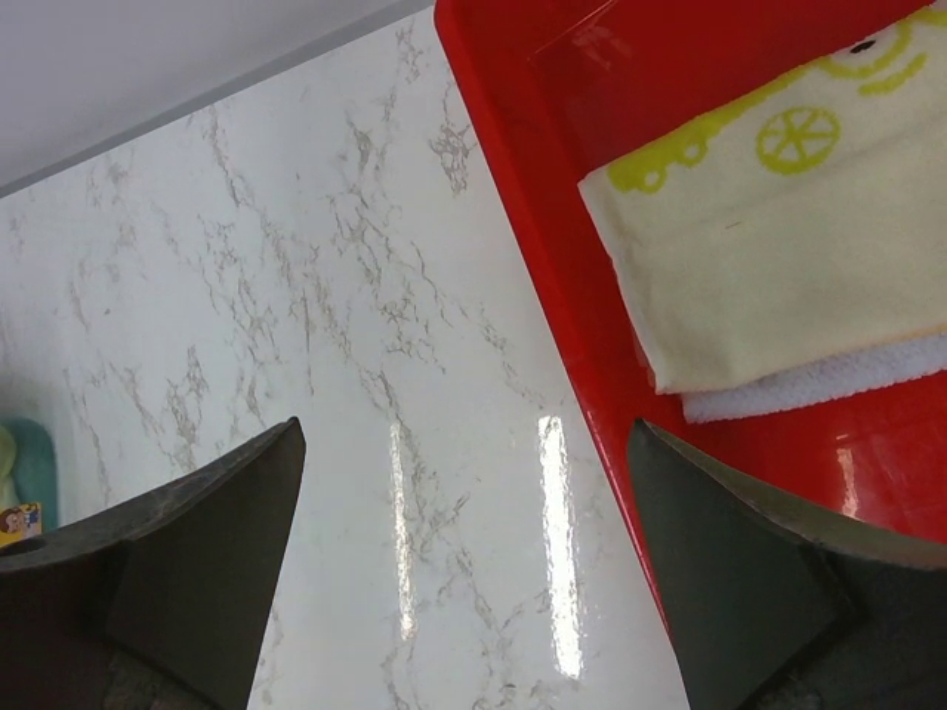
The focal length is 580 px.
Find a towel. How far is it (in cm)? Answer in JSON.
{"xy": [774, 237], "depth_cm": 26.8}
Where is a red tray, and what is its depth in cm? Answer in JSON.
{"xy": [570, 82], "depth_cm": 35.1}
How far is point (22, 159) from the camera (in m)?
0.656
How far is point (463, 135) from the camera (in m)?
0.395
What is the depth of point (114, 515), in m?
0.089
